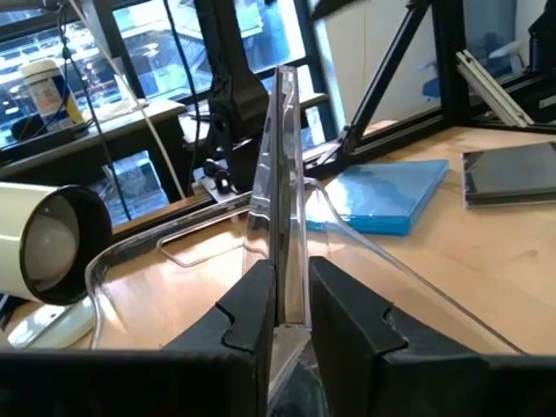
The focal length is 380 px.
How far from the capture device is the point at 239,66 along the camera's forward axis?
488 millimetres

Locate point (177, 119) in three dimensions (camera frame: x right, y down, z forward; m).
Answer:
(-0.207, -0.183, 0.759)

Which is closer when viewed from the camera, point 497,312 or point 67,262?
point 497,312

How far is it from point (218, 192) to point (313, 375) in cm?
36.8

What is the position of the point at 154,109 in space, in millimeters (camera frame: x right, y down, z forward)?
(-267, -213, 789)

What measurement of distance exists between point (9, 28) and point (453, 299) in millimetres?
3185

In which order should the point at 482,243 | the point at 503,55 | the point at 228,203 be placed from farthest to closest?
the point at 503,55, the point at 228,203, the point at 482,243

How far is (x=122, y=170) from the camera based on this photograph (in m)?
0.75

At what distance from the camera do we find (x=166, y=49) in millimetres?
2829

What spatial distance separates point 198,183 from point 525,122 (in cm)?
50.3

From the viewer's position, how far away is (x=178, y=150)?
0.77 m

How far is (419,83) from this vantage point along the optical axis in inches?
109.53

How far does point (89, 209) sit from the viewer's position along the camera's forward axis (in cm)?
35.3

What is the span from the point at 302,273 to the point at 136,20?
3.18 m

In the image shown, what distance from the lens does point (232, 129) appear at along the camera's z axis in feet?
1.67

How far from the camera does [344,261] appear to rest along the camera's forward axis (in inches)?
14.30

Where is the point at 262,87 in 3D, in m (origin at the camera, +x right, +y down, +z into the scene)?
(-0.022, -0.164, 0.509)

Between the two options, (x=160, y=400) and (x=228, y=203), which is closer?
(x=160, y=400)

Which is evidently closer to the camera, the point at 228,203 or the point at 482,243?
the point at 482,243

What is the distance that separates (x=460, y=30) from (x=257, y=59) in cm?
269.1

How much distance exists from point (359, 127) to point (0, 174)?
2.191 ft

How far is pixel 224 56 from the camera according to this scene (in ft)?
1.57

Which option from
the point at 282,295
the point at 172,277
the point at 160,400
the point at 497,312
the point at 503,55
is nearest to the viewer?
the point at 160,400
